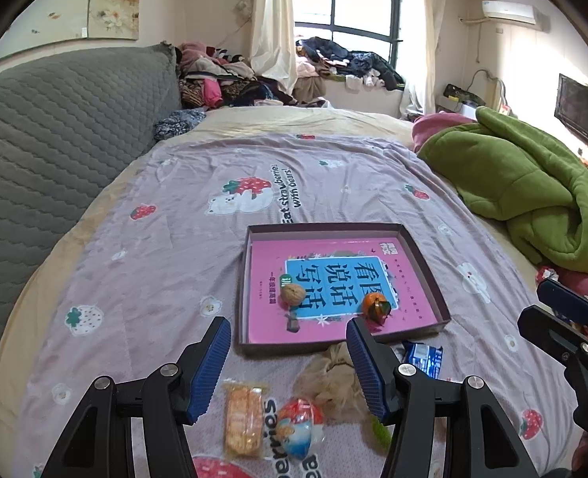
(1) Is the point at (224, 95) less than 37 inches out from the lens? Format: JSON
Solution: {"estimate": false}
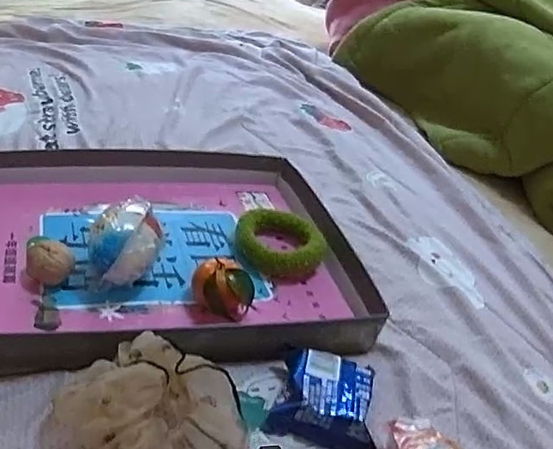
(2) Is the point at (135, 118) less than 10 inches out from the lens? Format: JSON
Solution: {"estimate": false}
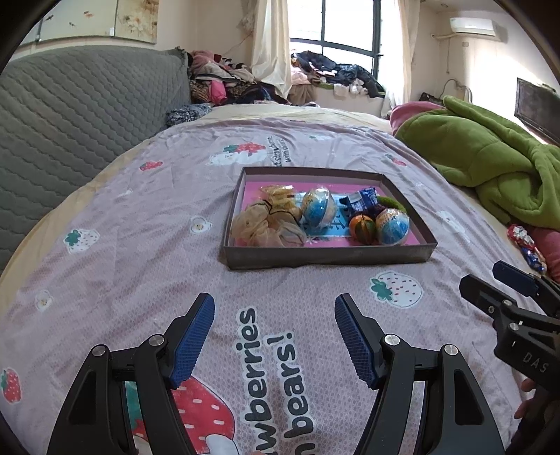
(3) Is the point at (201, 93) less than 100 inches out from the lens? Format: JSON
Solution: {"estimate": true}
